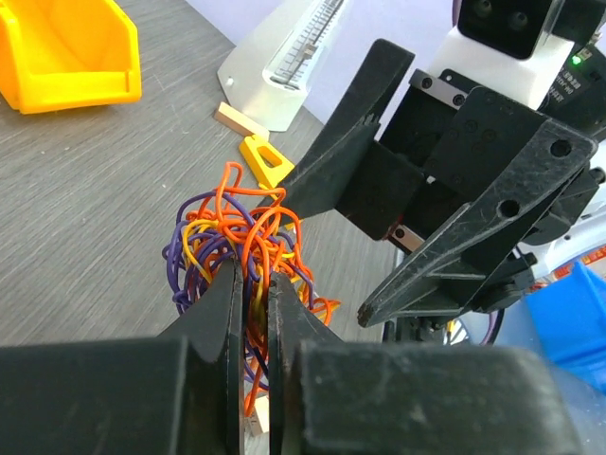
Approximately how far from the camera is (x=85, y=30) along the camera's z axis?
39.2 cm

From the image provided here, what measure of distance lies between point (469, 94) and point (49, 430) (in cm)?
21.9

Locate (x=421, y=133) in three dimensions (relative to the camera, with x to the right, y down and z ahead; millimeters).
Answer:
(66, -53, 235)

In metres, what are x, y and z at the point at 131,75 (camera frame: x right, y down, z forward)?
(-0.165, -0.146, 0.378)

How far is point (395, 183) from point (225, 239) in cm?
12.7

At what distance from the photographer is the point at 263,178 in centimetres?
48.7

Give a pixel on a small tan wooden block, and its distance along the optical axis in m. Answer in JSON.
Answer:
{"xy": [241, 120], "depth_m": 0.522}

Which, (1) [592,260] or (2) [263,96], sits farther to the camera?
(1) [592,260]

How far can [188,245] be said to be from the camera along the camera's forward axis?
146 millimetres

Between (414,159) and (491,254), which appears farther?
(414,159)

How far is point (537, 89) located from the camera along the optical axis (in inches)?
8.05

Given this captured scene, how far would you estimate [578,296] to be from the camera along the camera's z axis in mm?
725

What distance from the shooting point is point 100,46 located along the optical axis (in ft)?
1.275

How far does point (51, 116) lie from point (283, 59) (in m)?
0.283

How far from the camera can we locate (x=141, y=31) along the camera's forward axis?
0.517m

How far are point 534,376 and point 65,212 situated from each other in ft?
1.122

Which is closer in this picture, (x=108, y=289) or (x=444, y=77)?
(x=444, y=77)

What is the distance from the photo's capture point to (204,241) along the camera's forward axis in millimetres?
145
